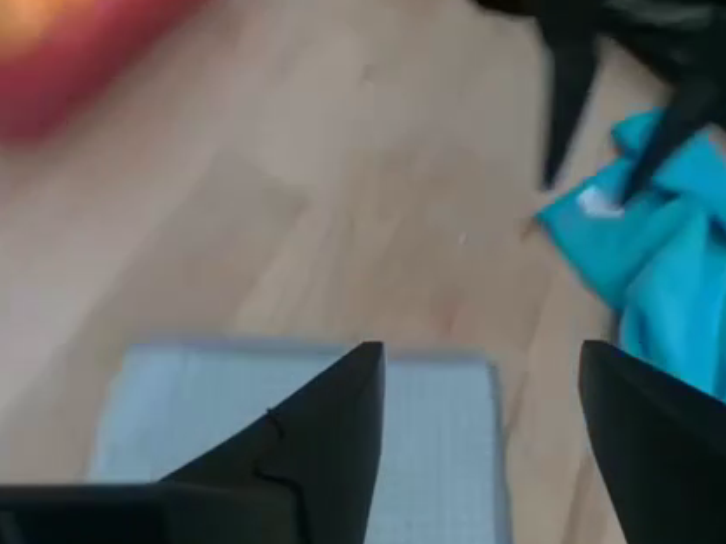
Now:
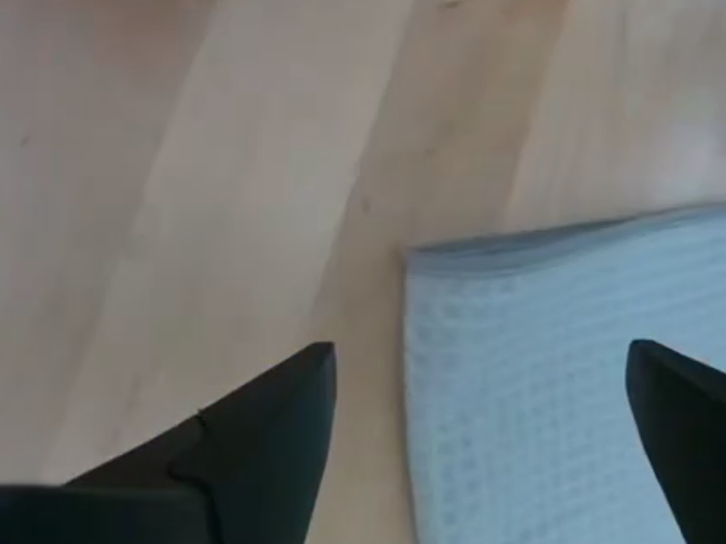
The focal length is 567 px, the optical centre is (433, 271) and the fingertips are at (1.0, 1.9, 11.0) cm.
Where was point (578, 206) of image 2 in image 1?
[300, 330]
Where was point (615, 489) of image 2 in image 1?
out of view
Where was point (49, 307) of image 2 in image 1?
out of view
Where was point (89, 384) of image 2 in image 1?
out of view
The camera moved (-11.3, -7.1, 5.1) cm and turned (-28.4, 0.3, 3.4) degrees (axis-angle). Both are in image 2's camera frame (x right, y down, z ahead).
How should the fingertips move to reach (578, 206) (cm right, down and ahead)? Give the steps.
Match in image 1: (300, 330)
Lens distortion: small
Corrected for the turn = (300, 330) rotated by (28.4, -0.3, -3.4) degrees = (282, 46)
Disparity in x = 282 - 578 = -296 px
Pixels from centre = 282 - 433 = -151 px
Depth = (focal length · move right - pixels from centre · move ahead) / disparity = (567 · (-11.3) - (-151) · 5.1) / (-296) = (-6407.1 - (-770.1)) / (-296) = -5637 / (-296) = 19.0 cm
Right of the camera = (x - centre x) · depth / focal length = (578 - 433) · 19.0 / 567 = 4.9 cm
Down from the camera = (y - centre y) · depth / focal length = (206 - 271) · 19.0 / 567 = -2.2 cm
Offset = (right, down, depth) - fingertips = (4.9, -2.2, 19.0) - (1.0, 1.9, 11.0) = (3.9, -4.1, 8.0) cm
Between the fingers? no
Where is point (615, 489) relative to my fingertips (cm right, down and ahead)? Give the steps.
Match in image 1: out of view, so can't triangulate
Depth ≈ 20.4 cm
Right of the camera = (x - centre x) · depth / focal length = (615 - 433) · 20.4 / 567 = 6.5 cm
Down from the camera = (y - centre y) · depth / focal length = (489 - 271) · 20.4 / 567 = 7.8 cm
Offset = (right, down, depth) - fingertips = (6.5, 7.8, 20.4) - (1.0, 1.9, 11.0) = (5.5, 5.9, 9.4) cm
Between the fingers? no
